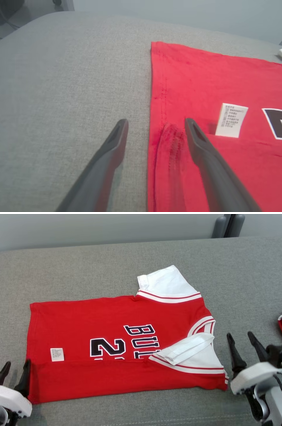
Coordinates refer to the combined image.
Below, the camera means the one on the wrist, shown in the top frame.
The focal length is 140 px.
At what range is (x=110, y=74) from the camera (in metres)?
0.19

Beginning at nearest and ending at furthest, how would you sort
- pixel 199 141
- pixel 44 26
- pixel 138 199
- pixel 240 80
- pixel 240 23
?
1. pixel 199 141
2. pixel 138 199
3. pixel 240 80
4. pixel 44 26
5. pixel 240 23

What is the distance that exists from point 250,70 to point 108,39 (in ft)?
0.80

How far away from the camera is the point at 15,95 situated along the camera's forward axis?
169mm

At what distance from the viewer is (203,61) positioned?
219mm

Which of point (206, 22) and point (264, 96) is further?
point (206, 22)

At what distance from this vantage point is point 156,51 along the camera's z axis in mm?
223

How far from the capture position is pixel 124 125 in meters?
0.10

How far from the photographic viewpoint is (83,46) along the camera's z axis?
23.3 cm

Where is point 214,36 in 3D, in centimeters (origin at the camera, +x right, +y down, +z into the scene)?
(16.3, -15.5, 30.2)

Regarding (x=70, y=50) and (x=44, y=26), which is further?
(x=44, y=26)

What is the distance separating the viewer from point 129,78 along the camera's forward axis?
0.19 meters

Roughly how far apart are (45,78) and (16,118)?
58 millimetres

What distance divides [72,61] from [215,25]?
23.20 inches

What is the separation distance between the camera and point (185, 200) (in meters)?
0.11

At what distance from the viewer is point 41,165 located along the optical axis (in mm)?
127

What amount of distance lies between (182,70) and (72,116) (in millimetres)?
149

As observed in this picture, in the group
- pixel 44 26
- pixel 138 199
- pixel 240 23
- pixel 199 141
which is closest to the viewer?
pixel 199 141

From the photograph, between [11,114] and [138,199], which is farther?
[11,114]

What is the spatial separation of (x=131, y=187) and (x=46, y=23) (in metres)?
0.33

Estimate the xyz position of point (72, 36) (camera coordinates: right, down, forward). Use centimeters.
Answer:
(-11.6, -11.7, 25.2)

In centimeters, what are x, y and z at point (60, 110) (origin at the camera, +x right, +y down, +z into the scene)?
(-8.2, 0.5, 15.7)

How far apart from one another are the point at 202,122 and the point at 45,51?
23.8cm
